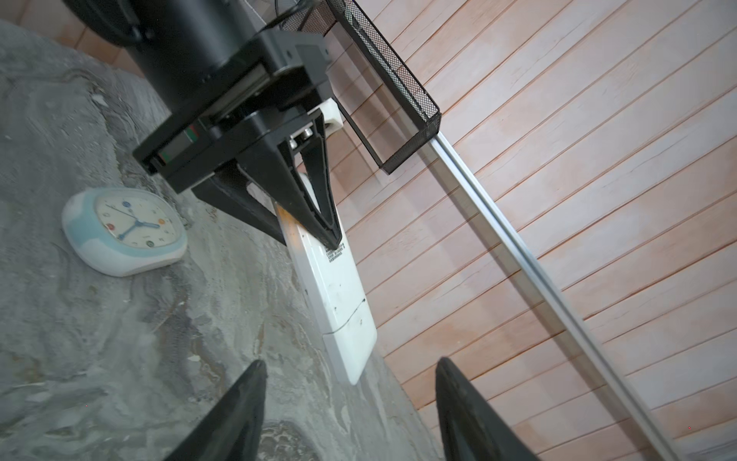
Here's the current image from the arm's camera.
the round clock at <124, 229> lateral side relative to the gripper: left
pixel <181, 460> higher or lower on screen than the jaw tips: lower
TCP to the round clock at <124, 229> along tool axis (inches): 7.0
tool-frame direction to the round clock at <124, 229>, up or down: down
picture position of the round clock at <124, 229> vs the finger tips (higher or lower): higher
